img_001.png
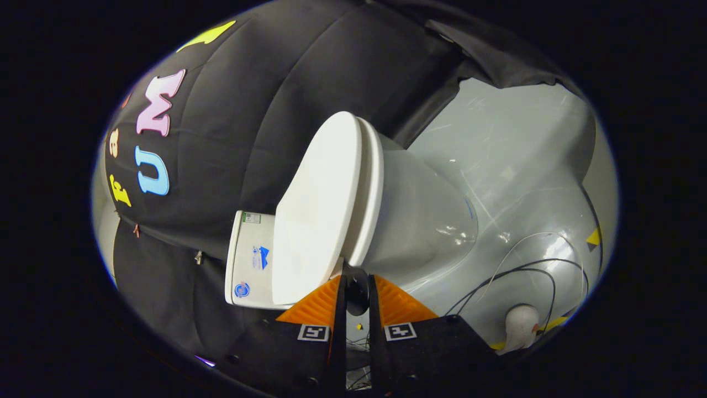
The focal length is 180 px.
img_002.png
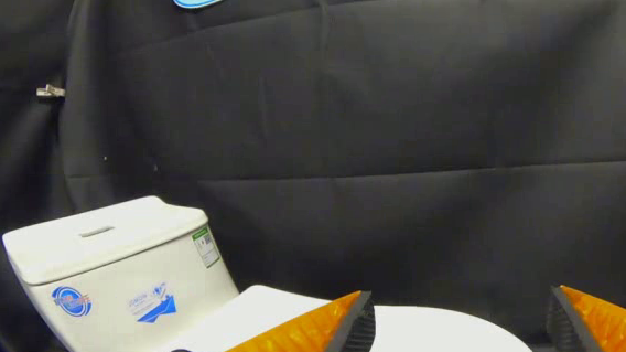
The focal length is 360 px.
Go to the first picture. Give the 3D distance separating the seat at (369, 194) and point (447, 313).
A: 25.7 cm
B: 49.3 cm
B
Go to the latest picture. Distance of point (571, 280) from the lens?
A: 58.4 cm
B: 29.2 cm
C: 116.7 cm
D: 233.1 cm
A
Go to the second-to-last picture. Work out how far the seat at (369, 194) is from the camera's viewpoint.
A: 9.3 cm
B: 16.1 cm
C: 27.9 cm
B
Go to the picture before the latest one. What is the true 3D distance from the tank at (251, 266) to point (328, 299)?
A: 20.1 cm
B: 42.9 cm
B
